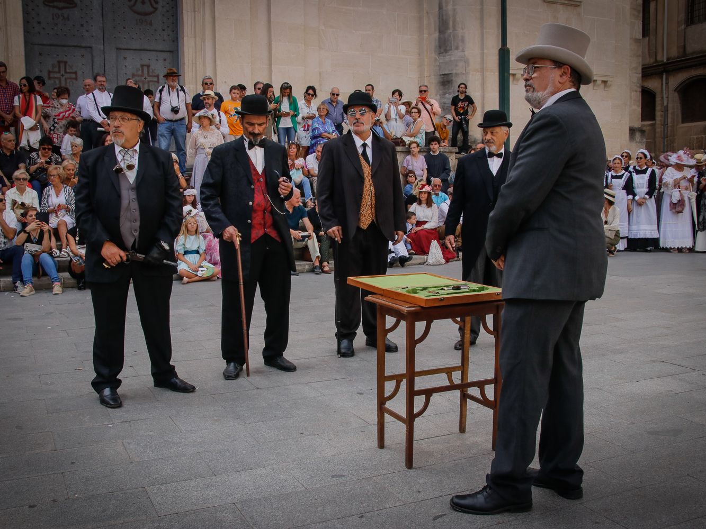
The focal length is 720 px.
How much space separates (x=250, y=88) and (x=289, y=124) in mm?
2204

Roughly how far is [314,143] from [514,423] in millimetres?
11832

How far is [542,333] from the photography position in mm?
3240

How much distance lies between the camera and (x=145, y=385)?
5.45 metres

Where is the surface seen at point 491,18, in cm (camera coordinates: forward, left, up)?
(1830, -353, 627)

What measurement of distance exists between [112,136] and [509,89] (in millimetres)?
14662

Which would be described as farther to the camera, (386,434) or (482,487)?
(386,434)

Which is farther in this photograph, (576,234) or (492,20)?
(492,20)

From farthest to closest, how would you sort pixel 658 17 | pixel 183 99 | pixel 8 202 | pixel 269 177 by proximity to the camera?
pixel 658 17 > pixel 183 99 > pixel 8 202 > pixel 269 177

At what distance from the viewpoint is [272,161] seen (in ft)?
19.3

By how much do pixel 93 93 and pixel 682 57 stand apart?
25133mm

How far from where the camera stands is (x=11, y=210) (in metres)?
10.5

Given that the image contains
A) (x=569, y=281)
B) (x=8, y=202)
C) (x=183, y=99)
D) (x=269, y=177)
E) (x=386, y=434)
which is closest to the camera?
(x=569, y=281)

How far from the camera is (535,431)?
3.28 meters

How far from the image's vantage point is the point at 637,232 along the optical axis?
1551 cm

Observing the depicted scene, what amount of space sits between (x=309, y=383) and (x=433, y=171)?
1045 cm

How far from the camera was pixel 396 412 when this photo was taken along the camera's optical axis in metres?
4.33

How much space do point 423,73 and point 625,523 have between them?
55.3 ft

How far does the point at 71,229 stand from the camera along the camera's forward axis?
424 inches

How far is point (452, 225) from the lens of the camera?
6610 mm

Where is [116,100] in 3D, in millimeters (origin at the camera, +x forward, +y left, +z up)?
(4989, 1647, 1143)

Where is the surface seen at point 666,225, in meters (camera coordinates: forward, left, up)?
(15.41, -6.69, 0.83)

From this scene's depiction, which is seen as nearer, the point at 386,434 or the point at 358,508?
the point at 358,508
